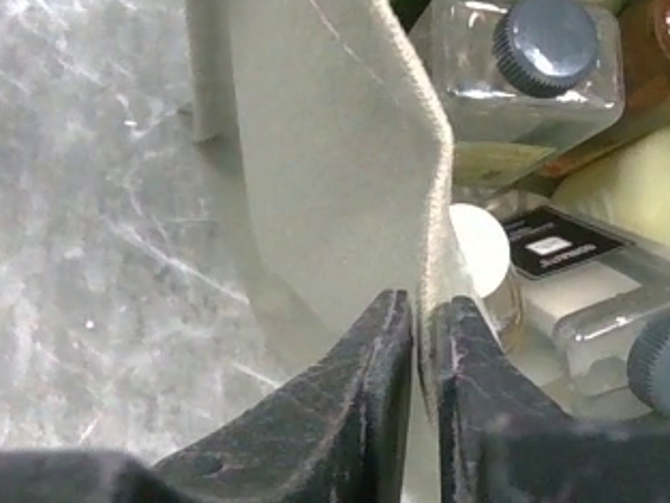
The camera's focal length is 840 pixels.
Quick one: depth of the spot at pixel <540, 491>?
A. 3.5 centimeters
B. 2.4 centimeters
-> A
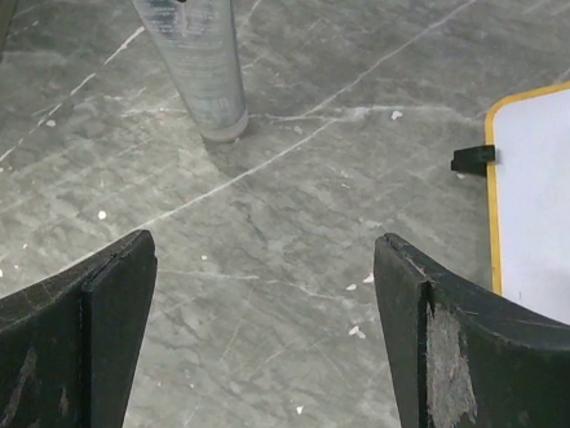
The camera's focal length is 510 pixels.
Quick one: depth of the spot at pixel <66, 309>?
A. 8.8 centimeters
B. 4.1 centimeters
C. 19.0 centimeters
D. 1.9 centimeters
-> A
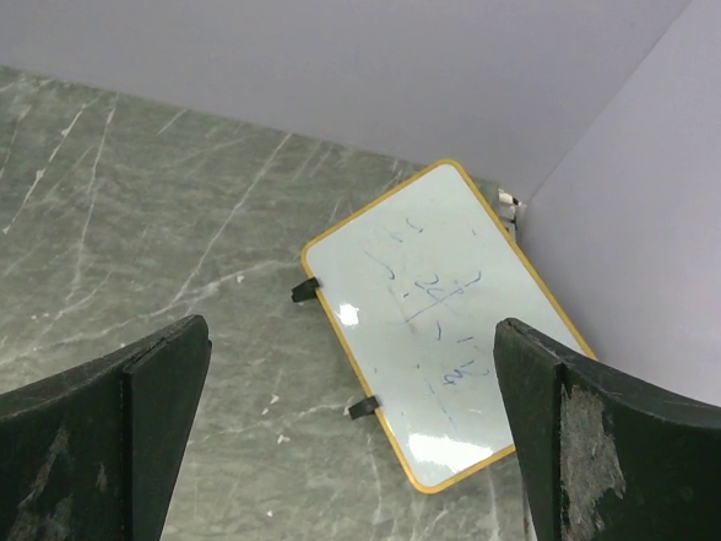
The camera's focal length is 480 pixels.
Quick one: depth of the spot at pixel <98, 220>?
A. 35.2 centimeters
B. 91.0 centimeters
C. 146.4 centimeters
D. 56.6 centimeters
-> D
